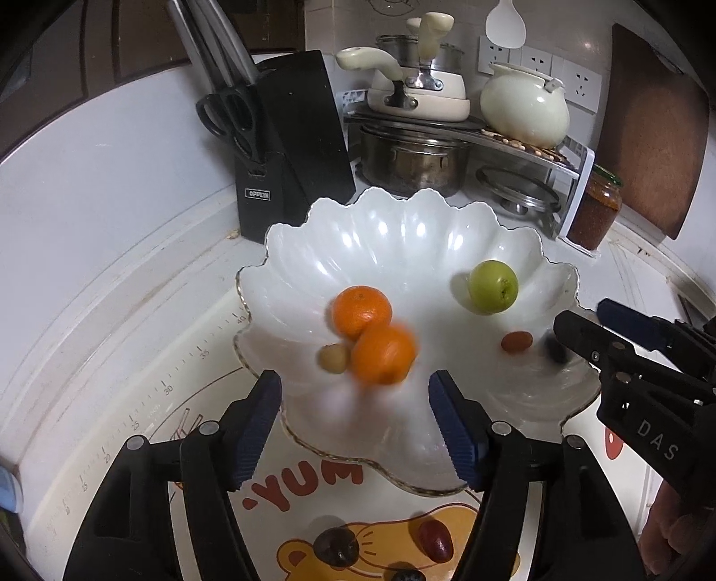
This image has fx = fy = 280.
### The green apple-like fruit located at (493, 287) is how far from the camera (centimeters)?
approximately 21.6 cm

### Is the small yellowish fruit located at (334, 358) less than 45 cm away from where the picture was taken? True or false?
true

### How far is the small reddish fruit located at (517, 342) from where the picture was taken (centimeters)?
approximately 20.4 cm

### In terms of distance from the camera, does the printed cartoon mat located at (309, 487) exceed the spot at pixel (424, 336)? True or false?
false

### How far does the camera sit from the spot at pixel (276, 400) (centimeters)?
approximately 10.3 cm

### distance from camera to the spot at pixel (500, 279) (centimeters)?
approximately 21.5 cm

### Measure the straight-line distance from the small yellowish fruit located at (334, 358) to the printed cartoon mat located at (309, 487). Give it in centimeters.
approximately 9.6 cm

